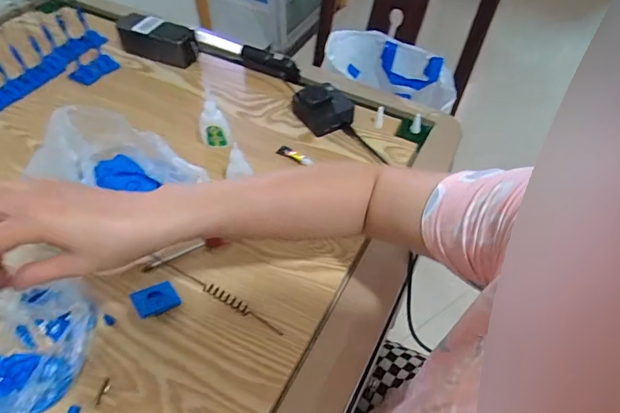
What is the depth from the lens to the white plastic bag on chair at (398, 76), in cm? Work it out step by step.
Edge pixels: (326, 42), (456, 90)
Real size parallel to the image plane ≈ 30.1 cm
Size in pixels = sqrt((456 - 326)^2 + (90 - 42)^2) = 139 px
Focal length ≈ 420 px
Depth = focal length * real size / size in pixels = 420 * 30.1 / 139 = 90.9 cm
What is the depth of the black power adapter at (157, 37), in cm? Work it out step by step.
Edge pixels: (115, 26), (198, 51)
Real size parallel to the image plane ≈ 14.9 cm
Size in pixels = sqrt((198 - 115)^2 + (51 - 26)^2) = 87 px
Depth = focal length * real size / size in pixels = 420 * 14.9 / 87 = 71.9 cm
